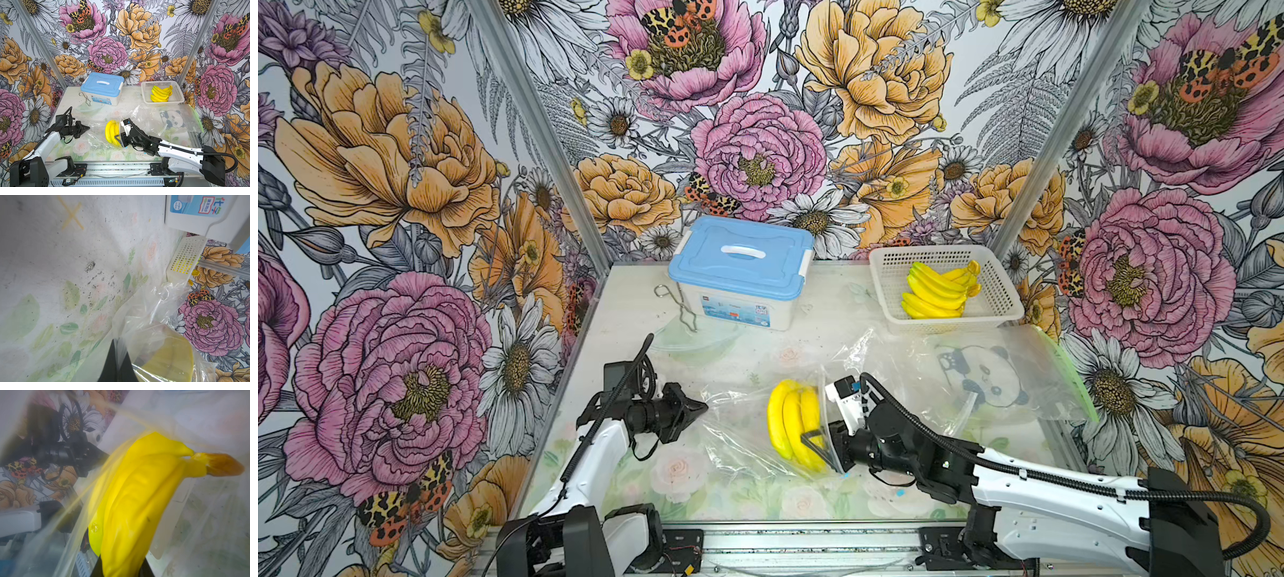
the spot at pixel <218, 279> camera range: 78.5 cm
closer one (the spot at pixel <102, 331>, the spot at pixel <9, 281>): the spot at pixel <9, 281>
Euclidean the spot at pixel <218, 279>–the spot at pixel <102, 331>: 90.3 cm
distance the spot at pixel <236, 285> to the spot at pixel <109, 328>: 91.4 cm
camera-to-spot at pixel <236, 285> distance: 74.1 cm
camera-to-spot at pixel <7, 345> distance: 9.7 cm
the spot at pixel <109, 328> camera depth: 27.1 cm
